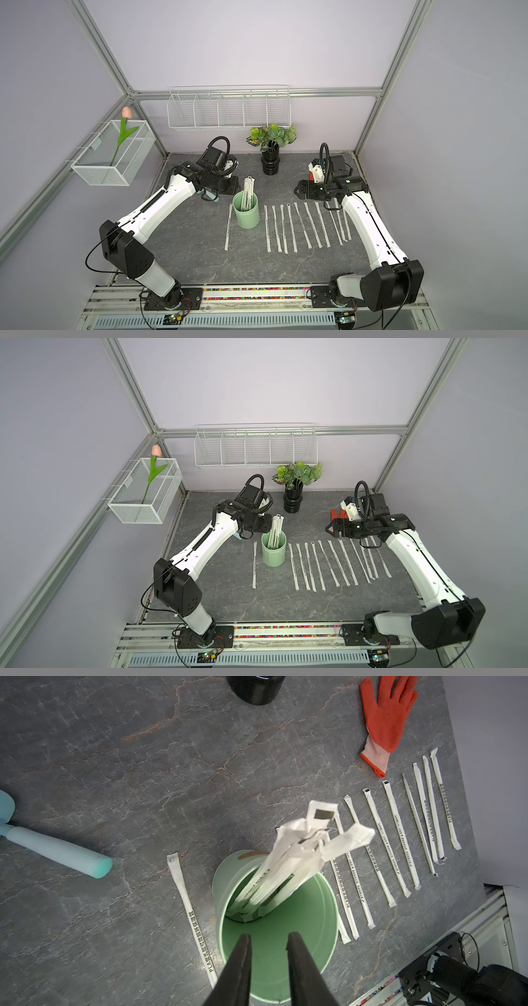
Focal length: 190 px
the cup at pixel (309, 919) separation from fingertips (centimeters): 12
